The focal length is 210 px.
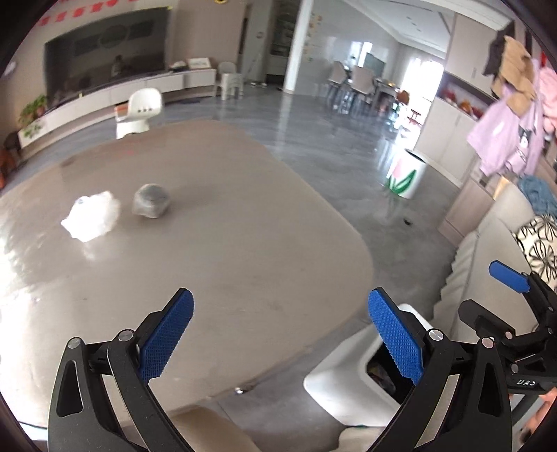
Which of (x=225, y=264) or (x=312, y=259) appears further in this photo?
(x=312, y=259)

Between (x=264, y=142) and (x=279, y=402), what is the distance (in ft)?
5.172

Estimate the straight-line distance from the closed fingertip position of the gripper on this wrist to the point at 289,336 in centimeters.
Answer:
10.2

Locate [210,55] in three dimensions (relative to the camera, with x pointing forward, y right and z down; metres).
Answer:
(2.050, -0.938, -2.415)

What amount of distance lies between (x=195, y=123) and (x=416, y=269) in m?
1.082

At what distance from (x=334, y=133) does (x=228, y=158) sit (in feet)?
6.315

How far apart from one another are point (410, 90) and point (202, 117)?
17.734 ft

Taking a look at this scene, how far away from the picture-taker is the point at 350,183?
129.2 cm

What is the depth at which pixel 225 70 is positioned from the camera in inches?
90.04

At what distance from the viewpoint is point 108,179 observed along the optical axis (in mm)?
326

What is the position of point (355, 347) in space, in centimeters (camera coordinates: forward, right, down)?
(41.2, 17.1, 25.9)

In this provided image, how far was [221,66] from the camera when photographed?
7.312 feet

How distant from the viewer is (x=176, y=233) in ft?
0.880

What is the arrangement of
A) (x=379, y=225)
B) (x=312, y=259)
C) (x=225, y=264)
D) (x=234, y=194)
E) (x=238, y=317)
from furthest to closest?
(x=379, y=225), (x=234, y=194), (x=312, y=259), (x=225, y=264), (x=238, y=317)

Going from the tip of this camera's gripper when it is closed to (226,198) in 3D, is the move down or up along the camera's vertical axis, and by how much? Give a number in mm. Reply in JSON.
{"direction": "up", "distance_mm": 91}

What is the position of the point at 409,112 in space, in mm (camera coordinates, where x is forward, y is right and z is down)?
(4007, 3252, -3006)

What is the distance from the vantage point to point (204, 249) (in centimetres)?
25.9

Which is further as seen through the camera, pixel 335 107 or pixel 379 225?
pixel 335 107

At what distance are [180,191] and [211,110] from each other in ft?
7.324

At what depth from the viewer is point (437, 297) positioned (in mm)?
754

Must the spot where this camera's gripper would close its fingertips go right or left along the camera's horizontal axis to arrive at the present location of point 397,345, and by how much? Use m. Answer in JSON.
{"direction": "right", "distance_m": 0.050}

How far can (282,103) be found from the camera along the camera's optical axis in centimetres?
264.3

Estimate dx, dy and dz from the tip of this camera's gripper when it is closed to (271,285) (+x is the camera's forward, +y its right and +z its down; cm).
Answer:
(11.1, -1.0, 2.6)

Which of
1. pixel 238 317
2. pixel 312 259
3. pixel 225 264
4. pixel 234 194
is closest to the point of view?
pixel 238 317

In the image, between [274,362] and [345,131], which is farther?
[345,131]

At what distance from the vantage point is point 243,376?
16.6 cm

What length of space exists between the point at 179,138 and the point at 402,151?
1.348m
